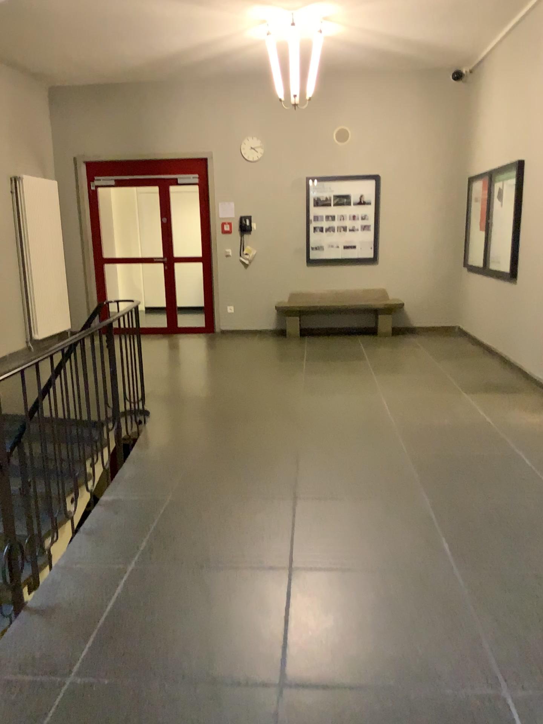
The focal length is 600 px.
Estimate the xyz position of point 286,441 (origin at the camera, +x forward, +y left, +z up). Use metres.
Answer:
(4.11, -0.11, -0.60)

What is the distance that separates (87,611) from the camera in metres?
2.30

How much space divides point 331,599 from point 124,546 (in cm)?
102

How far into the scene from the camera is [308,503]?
317 centimetres

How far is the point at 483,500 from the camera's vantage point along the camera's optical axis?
3.16 metres

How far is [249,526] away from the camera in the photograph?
294cm

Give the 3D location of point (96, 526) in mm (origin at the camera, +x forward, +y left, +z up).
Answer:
(2988, 868, -857)

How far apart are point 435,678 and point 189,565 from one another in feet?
3.69

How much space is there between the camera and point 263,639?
6.96 ft

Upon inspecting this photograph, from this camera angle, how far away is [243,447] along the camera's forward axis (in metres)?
4.02

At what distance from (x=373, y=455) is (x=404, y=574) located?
136 cm

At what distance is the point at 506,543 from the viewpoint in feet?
8.96

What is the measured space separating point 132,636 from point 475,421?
3097 mm

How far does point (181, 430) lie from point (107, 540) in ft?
5.15

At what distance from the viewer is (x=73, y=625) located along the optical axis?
221cm

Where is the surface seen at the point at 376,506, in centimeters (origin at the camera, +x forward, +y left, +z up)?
(313, -55, -79)

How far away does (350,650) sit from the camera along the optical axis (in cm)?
205
